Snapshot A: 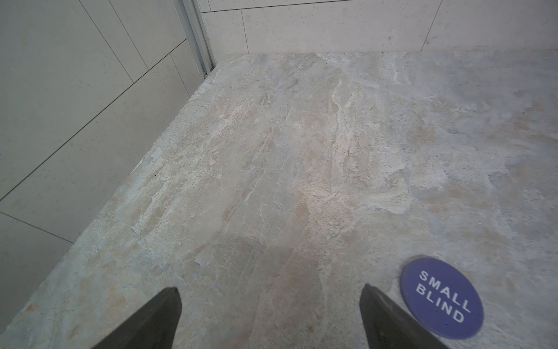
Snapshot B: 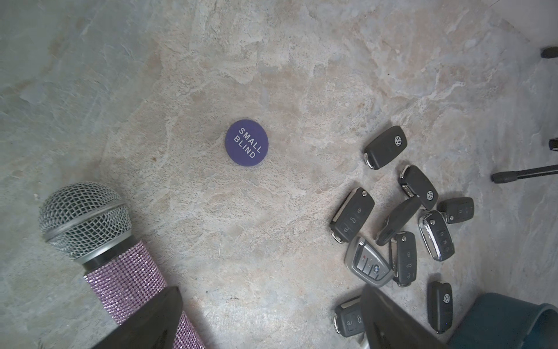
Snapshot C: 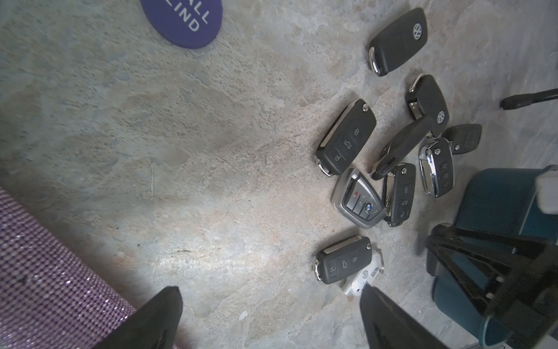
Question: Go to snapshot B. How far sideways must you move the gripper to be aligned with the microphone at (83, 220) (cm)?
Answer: 13 centimeters left

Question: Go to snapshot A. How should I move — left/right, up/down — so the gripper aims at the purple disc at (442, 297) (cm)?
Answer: 12 centimeters right and 4 centimeters down

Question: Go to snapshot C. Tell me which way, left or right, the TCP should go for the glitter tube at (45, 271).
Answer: left

